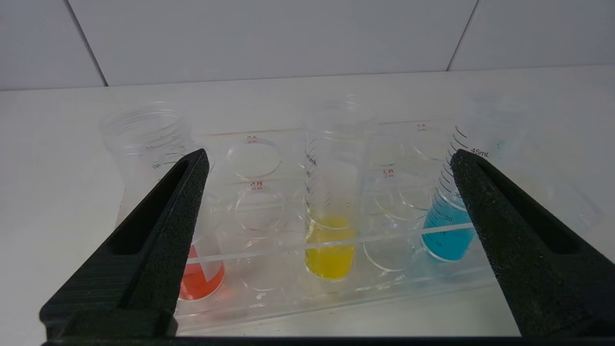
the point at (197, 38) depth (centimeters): 30.5
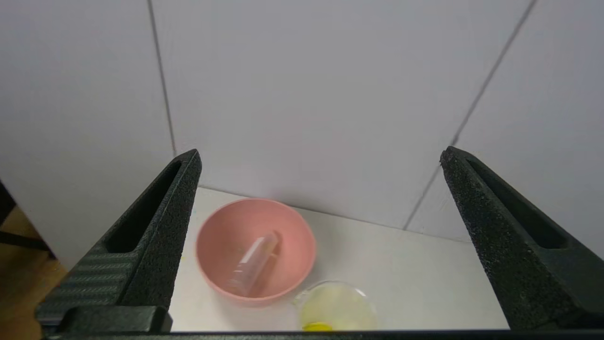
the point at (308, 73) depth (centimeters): 37.3
